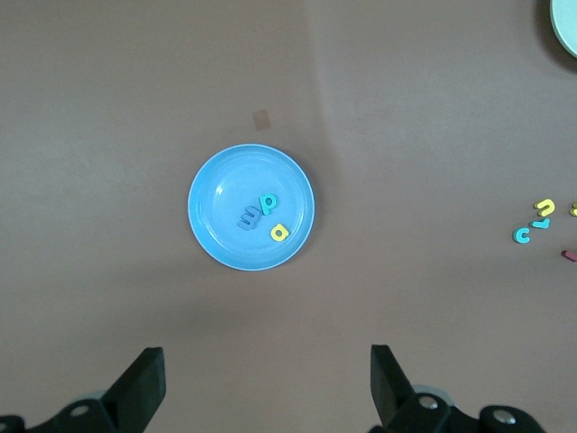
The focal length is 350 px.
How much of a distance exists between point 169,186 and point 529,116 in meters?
0.58

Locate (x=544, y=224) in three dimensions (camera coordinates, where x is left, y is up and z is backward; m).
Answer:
(-0.405, -0.006, -0.553)

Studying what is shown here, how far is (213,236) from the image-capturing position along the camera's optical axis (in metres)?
0.56

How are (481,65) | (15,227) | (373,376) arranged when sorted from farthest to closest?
(15,227)
(481,65)
(373,376)

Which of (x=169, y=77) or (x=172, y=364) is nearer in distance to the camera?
(x=169, y=77)

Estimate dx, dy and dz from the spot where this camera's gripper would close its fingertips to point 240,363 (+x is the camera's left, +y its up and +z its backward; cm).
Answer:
(7.7, -18.4, -43.3)

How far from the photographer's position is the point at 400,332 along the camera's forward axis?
23.01 inches

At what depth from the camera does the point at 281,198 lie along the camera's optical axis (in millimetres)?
560

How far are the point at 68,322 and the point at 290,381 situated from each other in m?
0.40

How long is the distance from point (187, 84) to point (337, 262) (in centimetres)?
37.1

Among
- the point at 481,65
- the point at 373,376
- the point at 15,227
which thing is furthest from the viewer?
the point at 15,227

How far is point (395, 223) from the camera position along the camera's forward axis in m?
0.56

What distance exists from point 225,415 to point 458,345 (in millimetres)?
418

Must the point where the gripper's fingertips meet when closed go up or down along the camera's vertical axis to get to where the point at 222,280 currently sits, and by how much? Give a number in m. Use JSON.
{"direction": "down", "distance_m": 0.039}

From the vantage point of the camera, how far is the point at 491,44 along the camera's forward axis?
533 mm

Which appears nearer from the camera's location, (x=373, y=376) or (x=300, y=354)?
(x=373, y=376)

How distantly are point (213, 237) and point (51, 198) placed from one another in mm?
279

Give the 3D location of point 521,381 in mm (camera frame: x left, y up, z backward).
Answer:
(-391, -273, -589)

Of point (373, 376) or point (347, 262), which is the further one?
point (347, 262)

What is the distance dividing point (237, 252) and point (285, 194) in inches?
4.77

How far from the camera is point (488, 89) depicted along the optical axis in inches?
21.26

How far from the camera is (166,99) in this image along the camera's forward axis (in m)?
0.55

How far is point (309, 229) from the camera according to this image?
1.804 ft

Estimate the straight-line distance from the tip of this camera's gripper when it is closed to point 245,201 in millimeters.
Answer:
413

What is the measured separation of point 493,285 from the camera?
57.2 cm

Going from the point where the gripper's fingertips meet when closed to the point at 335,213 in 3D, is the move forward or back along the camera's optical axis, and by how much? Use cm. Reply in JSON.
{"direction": "forward", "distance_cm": 40.2}

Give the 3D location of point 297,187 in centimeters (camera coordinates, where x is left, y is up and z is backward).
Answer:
(-0.9, 5.3, -55.4)
